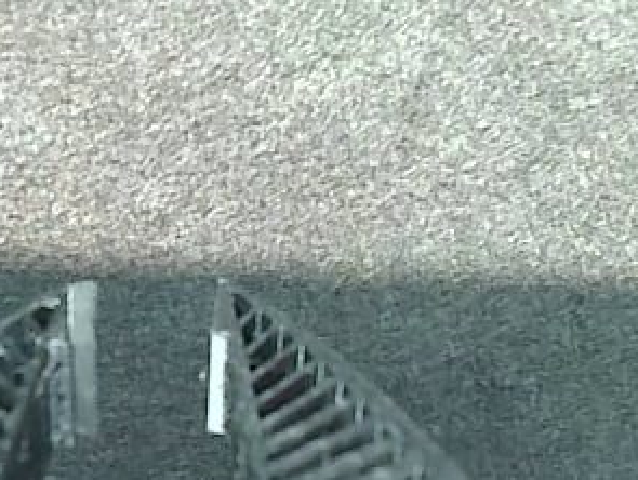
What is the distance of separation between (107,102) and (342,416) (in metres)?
0.10

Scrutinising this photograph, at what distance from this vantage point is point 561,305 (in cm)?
21.2

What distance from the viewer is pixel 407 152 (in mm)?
197

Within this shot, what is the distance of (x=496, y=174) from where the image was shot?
0.20m

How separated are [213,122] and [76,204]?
31mm

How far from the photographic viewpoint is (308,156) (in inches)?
7.65

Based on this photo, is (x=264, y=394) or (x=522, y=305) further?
(x=522, y=305)

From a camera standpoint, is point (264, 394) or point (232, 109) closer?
point (264, 394)

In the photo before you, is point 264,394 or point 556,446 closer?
point 264,394

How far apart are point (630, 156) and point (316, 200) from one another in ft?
0.20

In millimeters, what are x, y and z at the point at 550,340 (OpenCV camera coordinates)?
(47, 20, 214)

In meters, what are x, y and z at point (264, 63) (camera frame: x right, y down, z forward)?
(-0.010, -0.034, 0.187)

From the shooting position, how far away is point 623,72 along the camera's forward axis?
0.649ft

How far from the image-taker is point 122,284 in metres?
0.20

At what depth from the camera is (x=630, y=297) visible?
213 millimetres

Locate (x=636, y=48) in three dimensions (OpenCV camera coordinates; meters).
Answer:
(0.060, -0.037, 0.197)

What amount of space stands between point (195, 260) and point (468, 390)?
2.51 inches

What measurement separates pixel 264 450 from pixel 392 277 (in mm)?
106

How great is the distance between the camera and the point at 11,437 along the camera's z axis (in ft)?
0.33

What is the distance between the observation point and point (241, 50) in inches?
7.28

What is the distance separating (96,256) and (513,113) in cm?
8.7
